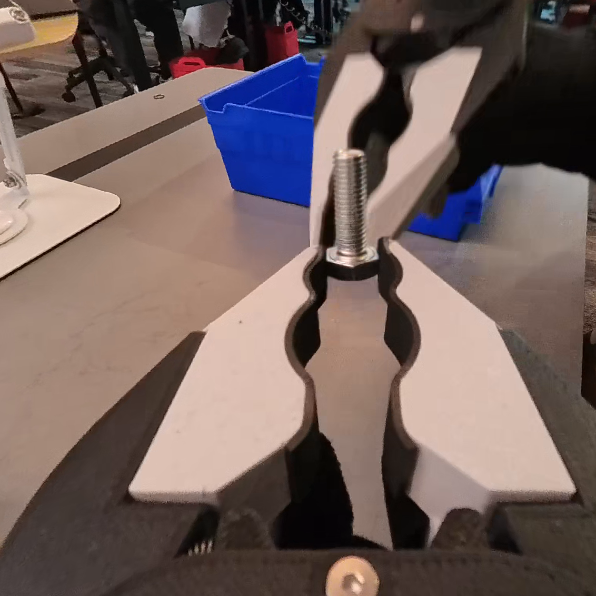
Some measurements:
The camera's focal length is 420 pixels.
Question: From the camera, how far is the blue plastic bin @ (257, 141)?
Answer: About 436 mm

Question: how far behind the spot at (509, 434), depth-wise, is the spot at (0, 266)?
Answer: About 354 mm

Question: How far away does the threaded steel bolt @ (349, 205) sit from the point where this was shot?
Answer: About 120 mm

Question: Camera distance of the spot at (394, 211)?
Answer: About 164 mm

